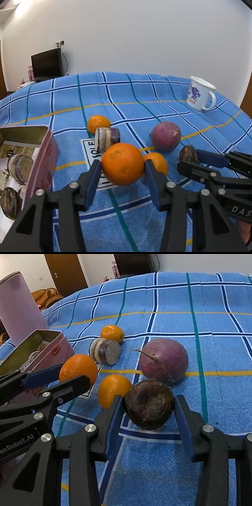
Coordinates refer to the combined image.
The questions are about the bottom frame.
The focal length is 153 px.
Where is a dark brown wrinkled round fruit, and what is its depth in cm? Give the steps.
Position in the image: (149, 403)
Endpoints: (135, 424), (163, 383)
Size in pixels = sqrt((163 - 135)^2 + (424 - 383)^2) = 50 px
Physical size ≈ 3.8 cm
Distance = focal length * physical size / size in pixels = 153 * 3.8 / 50 = 11.6 cm
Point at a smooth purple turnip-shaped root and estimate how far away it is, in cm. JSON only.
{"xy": [163, 361], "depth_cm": 14.1}
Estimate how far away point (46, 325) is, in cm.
40.5
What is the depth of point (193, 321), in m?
0.252
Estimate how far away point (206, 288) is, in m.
0.285
